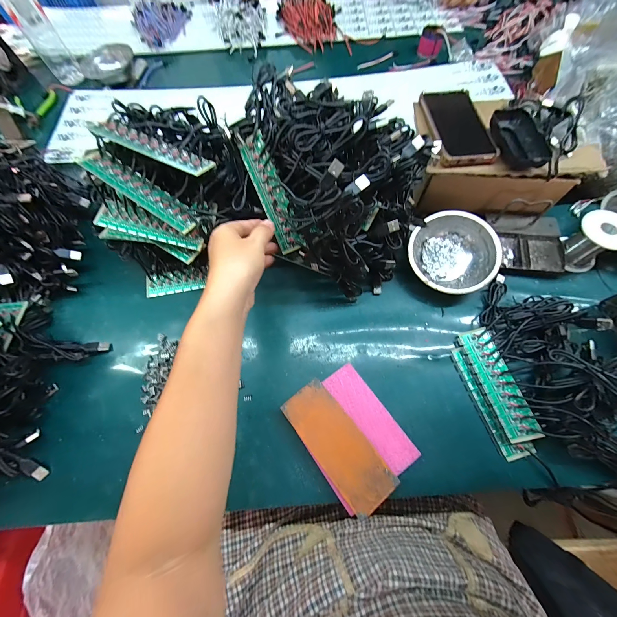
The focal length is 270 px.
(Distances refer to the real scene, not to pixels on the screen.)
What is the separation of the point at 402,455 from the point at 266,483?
6.61 inches

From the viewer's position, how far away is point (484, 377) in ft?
1.170

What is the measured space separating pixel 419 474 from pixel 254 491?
199mm

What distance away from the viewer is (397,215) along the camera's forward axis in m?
0.340

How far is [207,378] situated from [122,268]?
34.0 centimetres

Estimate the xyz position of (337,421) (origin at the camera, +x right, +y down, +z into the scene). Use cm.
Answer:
(3.6, 13.8, 32.9)

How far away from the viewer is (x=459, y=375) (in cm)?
36.7

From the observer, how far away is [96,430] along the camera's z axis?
36.1 cm

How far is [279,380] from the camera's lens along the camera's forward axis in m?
0.376

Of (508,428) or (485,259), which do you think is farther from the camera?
(485,259)

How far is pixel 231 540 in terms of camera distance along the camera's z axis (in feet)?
1.291

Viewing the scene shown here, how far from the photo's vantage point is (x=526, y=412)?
0.331 m

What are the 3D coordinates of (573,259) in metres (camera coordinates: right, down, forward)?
(0.417, -0.076, 0.420)

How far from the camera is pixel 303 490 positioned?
32.3cm

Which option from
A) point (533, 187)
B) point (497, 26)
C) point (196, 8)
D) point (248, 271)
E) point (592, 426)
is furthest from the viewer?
point (196, 8)

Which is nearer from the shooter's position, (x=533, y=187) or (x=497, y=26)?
(x=533, y=187)

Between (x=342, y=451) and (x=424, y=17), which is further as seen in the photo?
(x=424, y=17)

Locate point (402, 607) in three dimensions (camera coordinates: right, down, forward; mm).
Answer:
(96, 305, 274)

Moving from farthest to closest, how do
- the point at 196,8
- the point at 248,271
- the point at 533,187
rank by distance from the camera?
the point at 196,8, the point at 533,187, the point at 248,271

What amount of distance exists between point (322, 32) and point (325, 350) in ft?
2.740

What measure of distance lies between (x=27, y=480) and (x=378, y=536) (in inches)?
17.89

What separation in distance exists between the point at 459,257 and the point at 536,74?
1.763 feet

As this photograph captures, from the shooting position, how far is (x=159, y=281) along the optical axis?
17.27 inches
